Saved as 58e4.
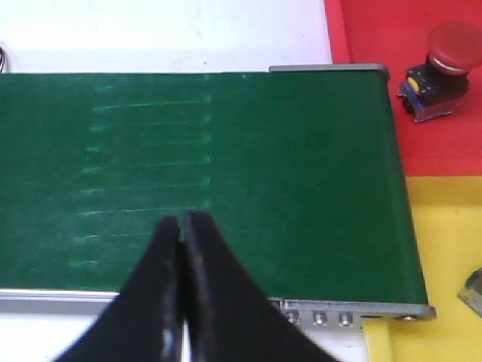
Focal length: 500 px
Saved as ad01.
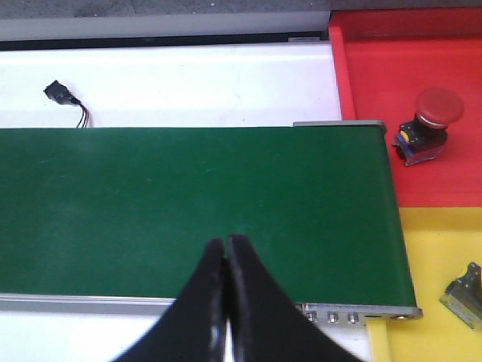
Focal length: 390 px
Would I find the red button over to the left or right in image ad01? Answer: right
